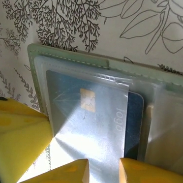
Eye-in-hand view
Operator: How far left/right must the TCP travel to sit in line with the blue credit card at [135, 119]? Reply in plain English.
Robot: I'd say 1.3 centimetres to the right.
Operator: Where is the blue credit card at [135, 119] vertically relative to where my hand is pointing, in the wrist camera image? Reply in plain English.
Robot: Should be 2.9 centimetres up.
